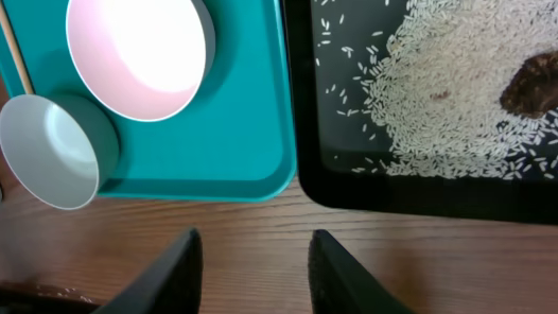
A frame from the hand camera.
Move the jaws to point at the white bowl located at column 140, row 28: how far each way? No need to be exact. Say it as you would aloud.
Ninety-seven millimetres to the left, twenty-two millimetres up.
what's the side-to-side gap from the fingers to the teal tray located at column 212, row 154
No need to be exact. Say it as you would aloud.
Forty millimetres to the left.
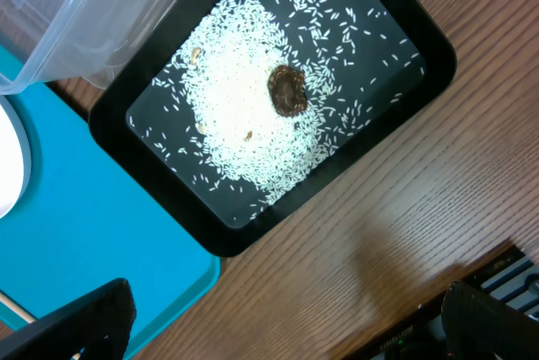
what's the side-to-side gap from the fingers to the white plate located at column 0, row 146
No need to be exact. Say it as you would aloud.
Three hundred six millimetres to the left.
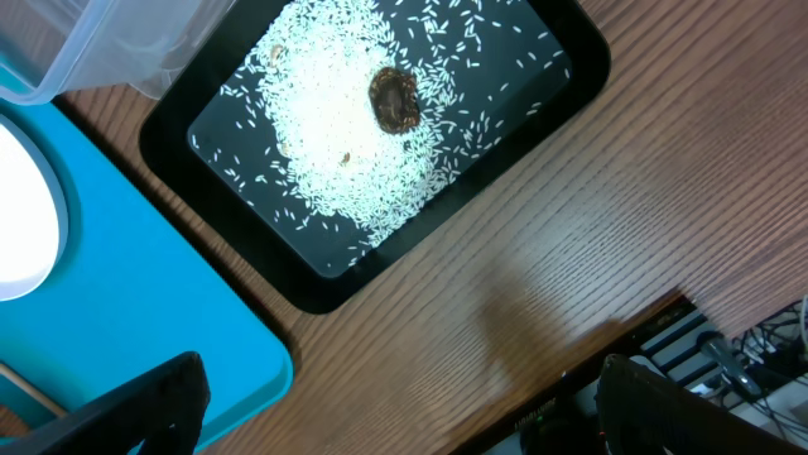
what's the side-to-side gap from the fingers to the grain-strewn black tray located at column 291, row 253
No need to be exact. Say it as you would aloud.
Ninety-two millimetres to the left.
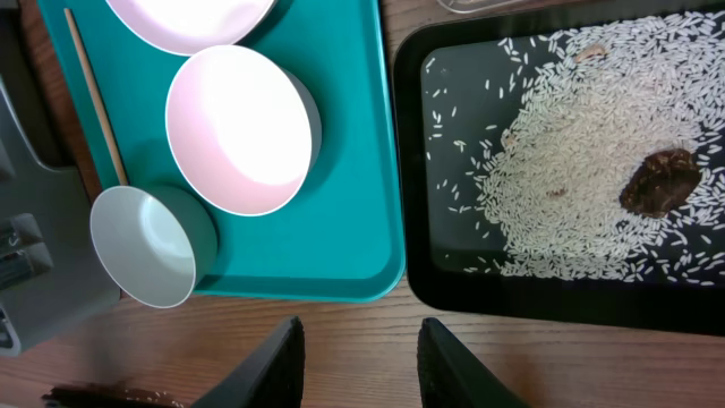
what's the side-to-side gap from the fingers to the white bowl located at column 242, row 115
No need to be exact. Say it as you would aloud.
Ninety-five millimetres to the left.
